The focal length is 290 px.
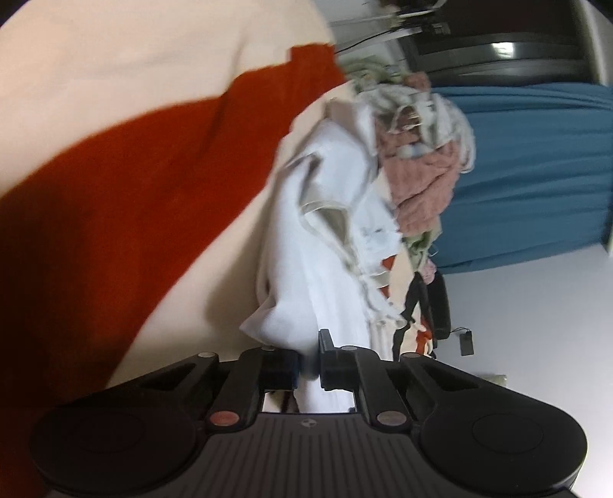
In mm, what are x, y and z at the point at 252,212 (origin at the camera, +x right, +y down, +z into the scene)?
(-36, -34, 170)

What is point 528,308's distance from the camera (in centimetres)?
156.6

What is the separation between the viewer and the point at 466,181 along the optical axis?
1.572 metres

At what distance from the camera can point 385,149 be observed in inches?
41.93

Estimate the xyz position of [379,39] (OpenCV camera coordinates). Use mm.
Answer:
(294, -979, 907)

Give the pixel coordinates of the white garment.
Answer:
(307, 245)

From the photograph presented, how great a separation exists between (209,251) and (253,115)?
11.6 cm

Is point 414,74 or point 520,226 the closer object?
point 414,74

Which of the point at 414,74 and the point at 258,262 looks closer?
the point at 258,262

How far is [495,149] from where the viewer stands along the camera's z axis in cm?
134.6

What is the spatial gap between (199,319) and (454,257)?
2204 millimetres

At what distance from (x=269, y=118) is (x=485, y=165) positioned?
5.724 feet

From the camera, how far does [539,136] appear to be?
117.8cm

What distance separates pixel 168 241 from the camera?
0.370 feet

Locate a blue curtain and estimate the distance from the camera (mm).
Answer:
[536, 169], 1330 mm

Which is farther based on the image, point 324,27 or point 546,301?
point 546,301

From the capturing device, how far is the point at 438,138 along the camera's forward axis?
1013 millimetres

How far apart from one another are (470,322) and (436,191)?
1123 mm

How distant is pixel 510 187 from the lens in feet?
4.830
